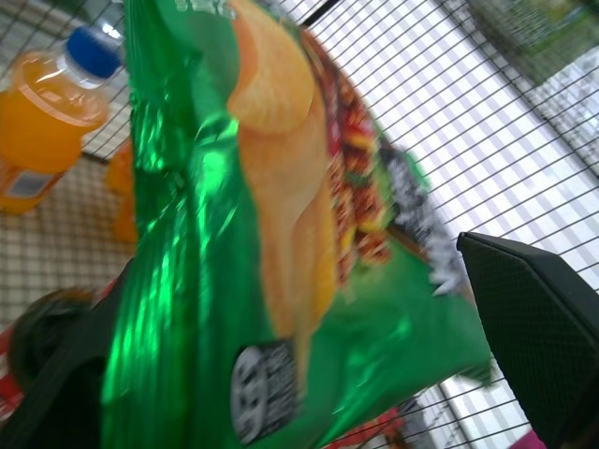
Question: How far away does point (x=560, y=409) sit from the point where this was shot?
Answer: roughly 6.6 cm

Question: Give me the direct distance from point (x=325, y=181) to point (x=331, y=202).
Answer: roughly 0.6 cm

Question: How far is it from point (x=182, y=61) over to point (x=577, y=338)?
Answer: roughly 8.4 cm

